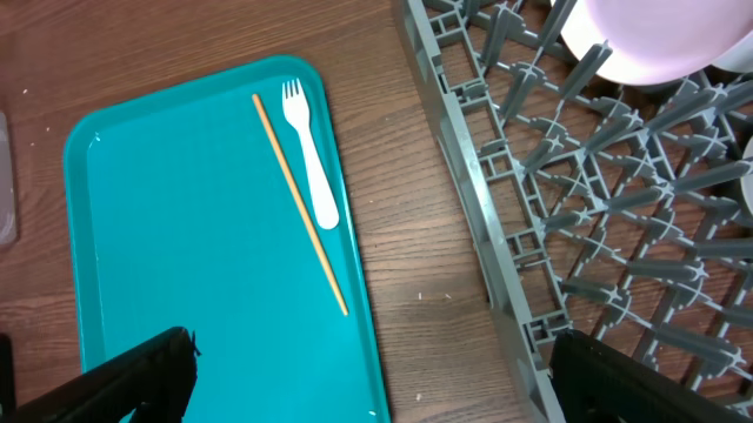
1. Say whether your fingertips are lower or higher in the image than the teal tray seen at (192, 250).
lower
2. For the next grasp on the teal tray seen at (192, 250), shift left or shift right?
left
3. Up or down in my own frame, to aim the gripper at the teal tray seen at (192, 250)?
down
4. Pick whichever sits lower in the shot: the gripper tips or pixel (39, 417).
pixel (39, 417)
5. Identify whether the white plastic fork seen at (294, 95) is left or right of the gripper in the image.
left
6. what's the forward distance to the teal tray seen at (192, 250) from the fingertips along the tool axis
266 mm
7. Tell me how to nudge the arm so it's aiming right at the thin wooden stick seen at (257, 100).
123 mm to the left and 11 mm up
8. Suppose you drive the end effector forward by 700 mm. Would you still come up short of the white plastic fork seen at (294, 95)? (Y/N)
N
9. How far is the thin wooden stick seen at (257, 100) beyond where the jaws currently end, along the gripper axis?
334 mm
